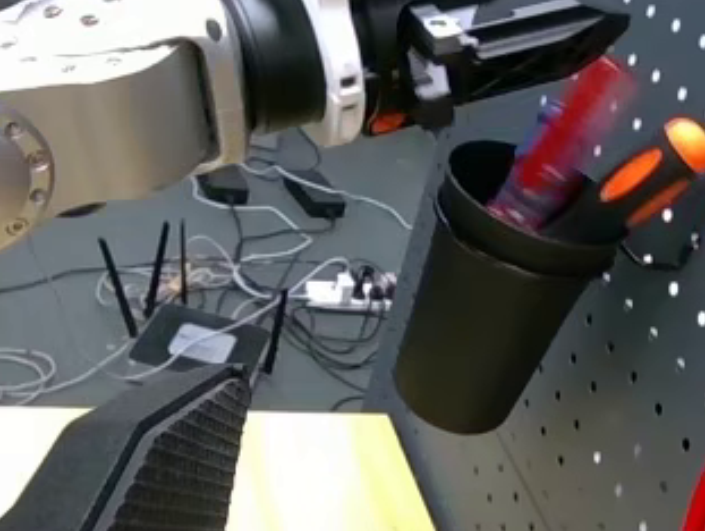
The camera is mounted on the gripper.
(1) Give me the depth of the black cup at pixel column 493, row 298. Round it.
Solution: The camera is separated from the black cup at pixel column 493, row 298 by 35 cm.
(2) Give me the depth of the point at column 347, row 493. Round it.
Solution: The camera is separated from the point at column 347, row 493 by 61 cm.
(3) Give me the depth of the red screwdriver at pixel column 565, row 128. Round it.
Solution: The camera is separated from the red screwdriver at pixel column 565, row 128 by 33 cm.
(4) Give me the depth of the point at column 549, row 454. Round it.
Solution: The camera is separated from the point at column 549, row 454 by 46 cm.
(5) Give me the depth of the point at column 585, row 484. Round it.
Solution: The camera is separated from the point at column 585, row 484 by 42 cm.
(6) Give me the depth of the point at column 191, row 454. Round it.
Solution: The camera is separated from the point at column 191, row 454 by 9 cm.
